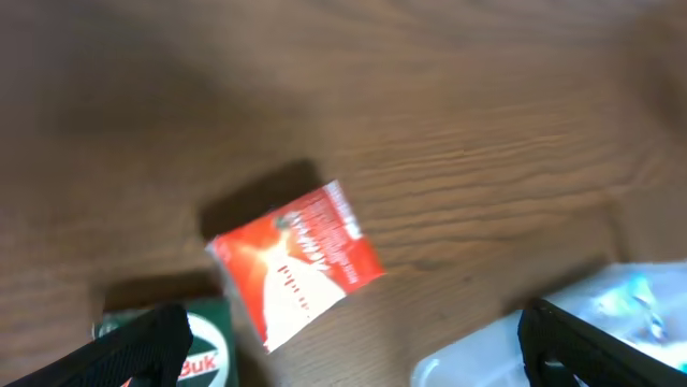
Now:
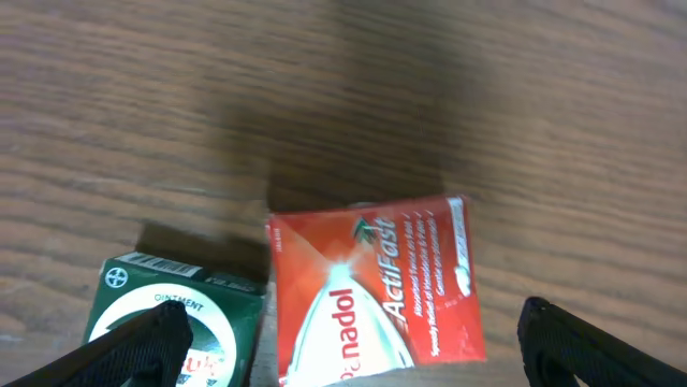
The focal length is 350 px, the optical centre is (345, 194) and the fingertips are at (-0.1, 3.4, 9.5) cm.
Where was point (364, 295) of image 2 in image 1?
[297, 264]
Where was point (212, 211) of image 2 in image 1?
[157, 259]
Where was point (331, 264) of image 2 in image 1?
[268, 254]
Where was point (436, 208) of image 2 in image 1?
[320, 192]
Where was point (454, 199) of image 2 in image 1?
[331, 182]
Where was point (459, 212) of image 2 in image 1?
[337, 188]
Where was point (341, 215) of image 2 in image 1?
[262, 220]
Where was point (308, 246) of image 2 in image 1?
[249, 248]
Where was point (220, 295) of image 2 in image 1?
[198, 306]
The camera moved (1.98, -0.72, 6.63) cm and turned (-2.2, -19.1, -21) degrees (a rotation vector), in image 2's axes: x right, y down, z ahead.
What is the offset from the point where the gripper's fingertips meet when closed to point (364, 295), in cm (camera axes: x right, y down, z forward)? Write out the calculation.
Match in image 1: (297, 264)
Lens distortion: small
With the camera's turn undone = (297, 264) rotated by (2.2, 19.1, 21) degrees = (393, 250)
Parallax in y = 250 − 295 = -45 px
Pixels from centre = 250 − 194 = 56 px
Depth = (focal length × move down − pixels from centre × move ahead) / parallax = (350 × (-0.72) − 56 × 6.63) / (-45) = (-252 − 371.28) / (-45) = -623.28 / (-45) = 13.9 cm
Right of the camera = (x − centre x) × depth / focal length = (364 − 345) × 13.9 / 350 = 0.8 cm
Down from the camera = (y − centre y) × depth / focal length = (295 − 194) × 13.9 / 350 = 4.0 cm
Offset = (right, down, depth) − fingertips = (0.8, 4.0, 13.9) − (-0.1, 3.4, 9.5) = (0.9, 0.6, 4.4) cm
Between the fingers? no
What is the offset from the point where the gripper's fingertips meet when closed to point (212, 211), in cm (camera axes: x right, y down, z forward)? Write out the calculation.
Match in image 1: (157, 259)
Lens distortion: small
With the camera's turn undone = (157, 259) rotated by (2.2, 19.1, 21) degrees = (280, 195)
Parallax in x = 280 − 212 = 68 px
Pixels from centre = 280 − 345 = -65 px
Depth = (focal length × move right − pixels from centre × move ahead) / parallax = (350 × 1.98 − (-65) × 6.63) / 68 = (693 − (-430.95)) / 68 = 1123.95 / 68 = 16.5 cm
Right of the camera = (x − centre x) × depth / focal length = (212 − 345) × 16.5 / 350 = -6.3 cm
Down from the camera = (y − centre y) × depth / focal length = (211 − 194) × 16.5 / 350 = 0.8 cm
Offset = (right, down, depth) − fingertips = (-6.3, 0.8, 16.5) − (-0.1, 3.4, 9.5) = (-6.2, -2.6, 7.0) cm
Between the fingers? no
